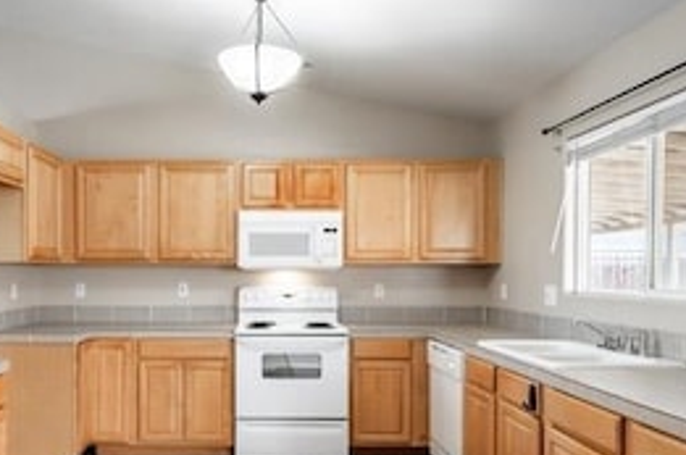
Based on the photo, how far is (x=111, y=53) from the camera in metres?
4.69

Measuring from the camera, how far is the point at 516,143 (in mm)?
4628

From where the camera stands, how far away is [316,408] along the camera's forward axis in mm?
4222

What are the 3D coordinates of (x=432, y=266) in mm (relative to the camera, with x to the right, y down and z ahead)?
(629, 325, 5097)

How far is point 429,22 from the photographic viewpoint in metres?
3.48

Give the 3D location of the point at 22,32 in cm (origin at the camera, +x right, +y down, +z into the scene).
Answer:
(-236, -140, 458)

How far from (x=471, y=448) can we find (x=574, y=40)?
2121mm

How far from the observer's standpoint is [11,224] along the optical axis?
3.76 metres

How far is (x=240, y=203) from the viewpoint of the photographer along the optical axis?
4635 mm

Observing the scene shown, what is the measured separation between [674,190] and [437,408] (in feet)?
6.12

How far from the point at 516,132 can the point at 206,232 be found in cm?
222

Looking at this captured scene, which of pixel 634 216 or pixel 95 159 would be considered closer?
pixel 634 216

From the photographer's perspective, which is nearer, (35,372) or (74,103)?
(35,372)

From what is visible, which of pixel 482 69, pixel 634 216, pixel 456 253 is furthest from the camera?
pixel 456 253

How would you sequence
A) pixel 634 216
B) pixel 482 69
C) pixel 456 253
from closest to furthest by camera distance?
1. pixel 634 216
2. pixel 482 69
3. pixel 456 253

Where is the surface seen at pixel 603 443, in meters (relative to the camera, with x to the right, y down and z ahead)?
(0.83, 0.72, 2.22)

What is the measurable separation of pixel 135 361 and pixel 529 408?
255 cm

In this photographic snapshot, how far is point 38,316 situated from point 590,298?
3.71 metres

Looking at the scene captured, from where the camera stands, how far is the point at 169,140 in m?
4.82

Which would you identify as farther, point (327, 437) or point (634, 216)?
point (327, 437)

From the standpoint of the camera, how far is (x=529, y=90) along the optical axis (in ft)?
14.1

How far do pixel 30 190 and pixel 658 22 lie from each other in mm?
3415

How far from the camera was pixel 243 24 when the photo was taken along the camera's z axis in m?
3.86
